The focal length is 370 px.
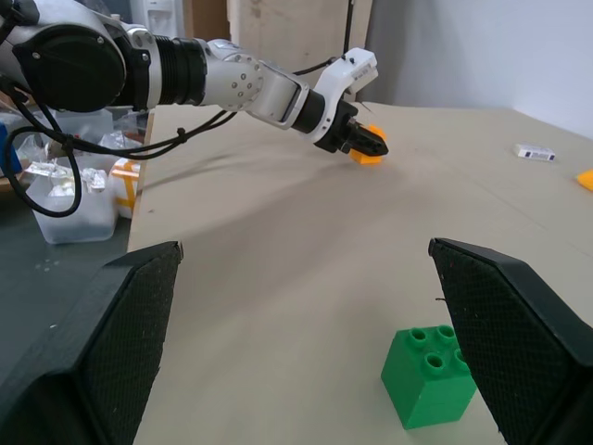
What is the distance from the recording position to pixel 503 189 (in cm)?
45.0

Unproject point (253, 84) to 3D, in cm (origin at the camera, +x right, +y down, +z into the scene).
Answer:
(-3.8, -13.2, 35.6)

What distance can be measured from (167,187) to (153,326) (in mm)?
313

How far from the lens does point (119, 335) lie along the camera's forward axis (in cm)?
6.5

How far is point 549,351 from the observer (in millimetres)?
60

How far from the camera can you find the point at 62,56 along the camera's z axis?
0.235 metres

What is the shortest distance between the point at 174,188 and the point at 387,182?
0.242m

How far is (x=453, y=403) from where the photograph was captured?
0.587 ft

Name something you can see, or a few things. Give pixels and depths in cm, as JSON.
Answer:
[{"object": "green cube", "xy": [431, 375], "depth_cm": 16.8}]

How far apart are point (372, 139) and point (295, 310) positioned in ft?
0.901

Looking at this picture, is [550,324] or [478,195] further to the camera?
[478,195]

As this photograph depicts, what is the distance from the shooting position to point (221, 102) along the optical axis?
351mm

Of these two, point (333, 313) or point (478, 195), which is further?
point (478, 195)

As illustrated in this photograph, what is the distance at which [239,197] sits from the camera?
0.371 metres

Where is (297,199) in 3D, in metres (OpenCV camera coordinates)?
(0.005, -0.021, 0.378)

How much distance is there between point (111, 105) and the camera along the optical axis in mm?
296

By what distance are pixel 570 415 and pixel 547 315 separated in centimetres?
1.6

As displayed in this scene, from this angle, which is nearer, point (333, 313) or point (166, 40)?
point (333, 313)
